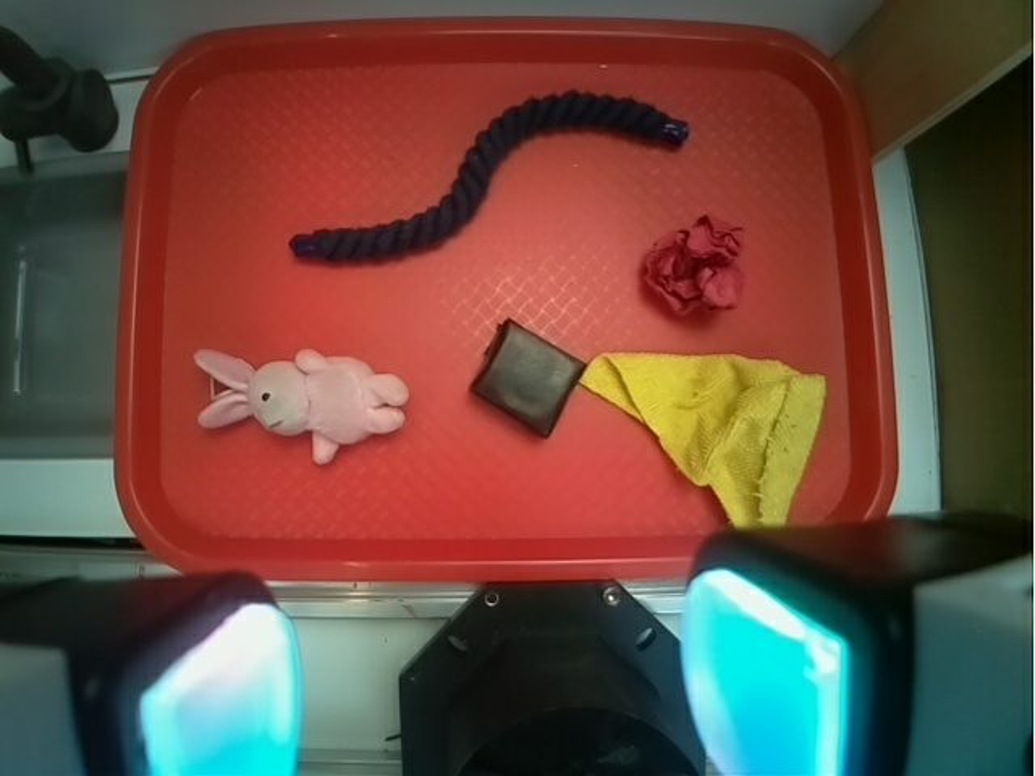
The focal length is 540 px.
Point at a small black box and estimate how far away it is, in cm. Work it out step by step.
Position in the image: (529, 375)
Opposite edges: (486, 356), (566, 401)
Size in the image = √((566 - 486)² + (401 - 356)²) = 92 px
Actual size ≈ 4.3 cm
Depth = focal length × actual size / size in the image = 540 × 4.3 / 92 = 25.2 cm
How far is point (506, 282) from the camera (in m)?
0.272
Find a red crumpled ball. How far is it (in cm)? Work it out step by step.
Position in the image: (696, 267)
Opposite edges: (642, 265), (738, 265)
Size in the image = 738 - 642 = 96 px
Actual size ≈ 4.5 cm
Depth = focal length × actual size / size in the image = 540 × 4.5 / 96 = 25.3 cm
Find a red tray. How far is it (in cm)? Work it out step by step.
Position in the image: (485, 534)
Opposite edges: (122, 299), (885, 299)
Size in the image = 885 - 122 = 763 px
Actual size ≈ 38.8 cm
Depth = focal length × actual size / size in the image = 540 × 38.8 / 763 = 27.5 cm
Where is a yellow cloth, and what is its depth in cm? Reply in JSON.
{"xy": [728, 417], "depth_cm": 26.2}
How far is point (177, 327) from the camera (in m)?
0.271
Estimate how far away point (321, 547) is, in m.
0.260
